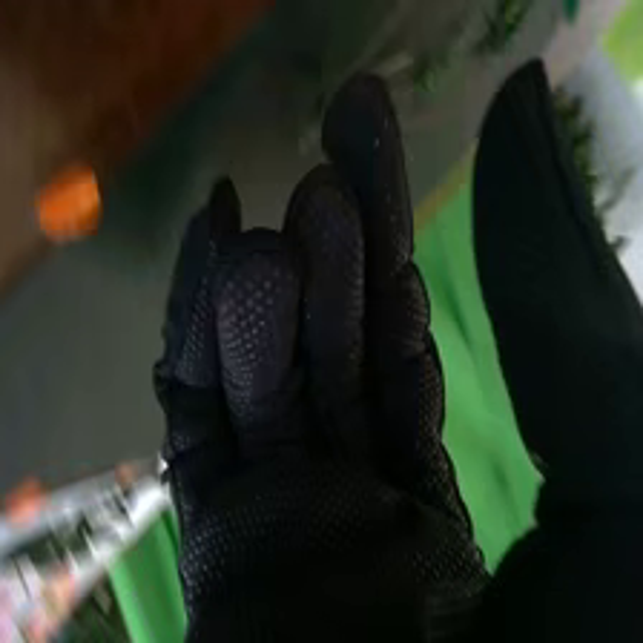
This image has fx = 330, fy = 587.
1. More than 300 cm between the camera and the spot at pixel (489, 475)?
nope
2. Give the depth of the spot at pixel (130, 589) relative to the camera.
approximately 141 cm
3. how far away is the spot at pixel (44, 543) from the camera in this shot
approximately 24 cm
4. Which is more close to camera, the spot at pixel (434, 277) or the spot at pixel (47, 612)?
the spot at pixel (47, 612)
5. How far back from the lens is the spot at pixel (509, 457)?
approximately 133 cm
